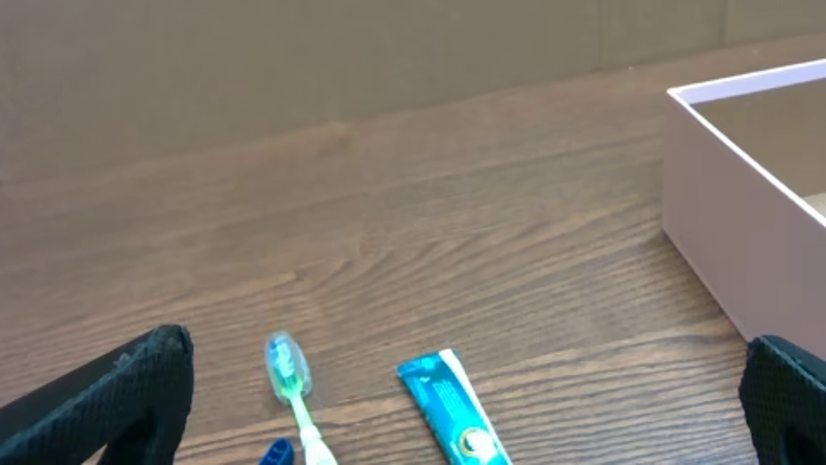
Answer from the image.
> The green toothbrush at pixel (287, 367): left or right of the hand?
Left.
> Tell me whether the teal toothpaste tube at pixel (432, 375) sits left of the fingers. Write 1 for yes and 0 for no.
1
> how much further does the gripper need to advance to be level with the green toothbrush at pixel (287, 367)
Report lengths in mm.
146 mm.
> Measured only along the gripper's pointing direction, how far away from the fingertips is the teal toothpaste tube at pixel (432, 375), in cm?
13.9 cm.
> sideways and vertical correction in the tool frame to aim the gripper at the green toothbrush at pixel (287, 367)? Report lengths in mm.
Left by 97 mm / down by 159 mm.
